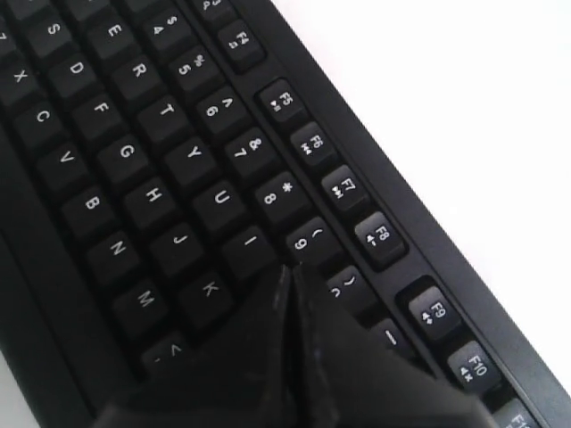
The keyboard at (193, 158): does the gripper go up or down in its camera picture to point straight at it?
A. up B. down
A
How much distance separates the camera from the keyboard?
A. 15.5 cm B. 23.3 cm
A
What lateral offset separates the keyboard from the gripper's fingertips?
A. left 3.3 cm B. right 3.3 cm
A
